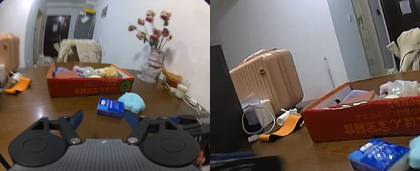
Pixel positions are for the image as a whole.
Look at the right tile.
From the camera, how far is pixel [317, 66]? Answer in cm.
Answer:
326.1
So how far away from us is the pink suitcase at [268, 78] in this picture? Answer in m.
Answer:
0.796
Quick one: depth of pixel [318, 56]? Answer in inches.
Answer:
126.7
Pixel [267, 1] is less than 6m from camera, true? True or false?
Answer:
True
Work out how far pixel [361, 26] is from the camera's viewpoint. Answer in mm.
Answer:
3942
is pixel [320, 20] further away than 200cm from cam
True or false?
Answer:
True
